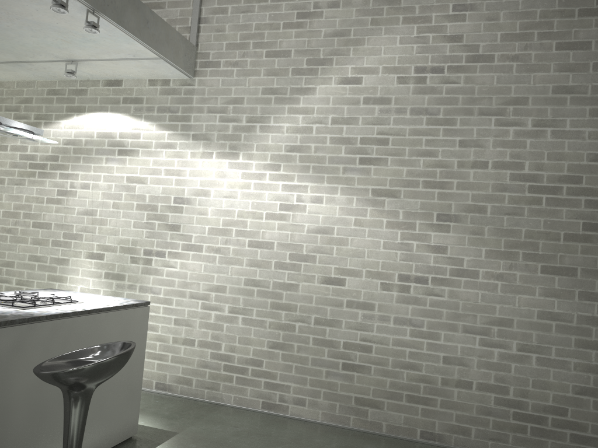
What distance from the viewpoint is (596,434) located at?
380cm

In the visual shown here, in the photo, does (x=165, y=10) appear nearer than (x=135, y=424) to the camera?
No

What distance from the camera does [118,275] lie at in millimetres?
5055

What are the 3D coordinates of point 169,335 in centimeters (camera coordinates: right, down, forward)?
(-121, 104, 485)

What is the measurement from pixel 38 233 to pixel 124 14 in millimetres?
2616

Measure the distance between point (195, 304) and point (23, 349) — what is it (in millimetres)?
2160

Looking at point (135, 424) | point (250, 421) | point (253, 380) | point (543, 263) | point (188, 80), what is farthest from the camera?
point (188, 80)

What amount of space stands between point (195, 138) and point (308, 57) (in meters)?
1.30

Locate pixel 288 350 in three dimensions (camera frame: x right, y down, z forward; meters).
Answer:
(-0.09, 1.10, 4.51)

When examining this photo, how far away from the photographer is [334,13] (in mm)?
4602

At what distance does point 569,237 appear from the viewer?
3935 mm

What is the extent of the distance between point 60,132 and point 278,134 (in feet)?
7.89

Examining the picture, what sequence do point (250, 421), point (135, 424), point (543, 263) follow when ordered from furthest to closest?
point (250, 421) → point (543, 263) → point (135, 424)

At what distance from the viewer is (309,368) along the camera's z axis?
4.45 metres

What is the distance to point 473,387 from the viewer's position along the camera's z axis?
4.06 metres

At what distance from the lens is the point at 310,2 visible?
467 centimetres

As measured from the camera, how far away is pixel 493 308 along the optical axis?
4.06 metres

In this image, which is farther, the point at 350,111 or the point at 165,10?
the point at 165,10

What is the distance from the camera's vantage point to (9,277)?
543cm

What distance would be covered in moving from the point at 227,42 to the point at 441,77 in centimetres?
201

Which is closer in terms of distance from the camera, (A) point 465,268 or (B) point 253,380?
(A) point 465,268

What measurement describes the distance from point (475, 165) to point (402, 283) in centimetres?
112

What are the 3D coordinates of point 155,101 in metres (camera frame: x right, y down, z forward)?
(-1.41, -1.20, 5.07)
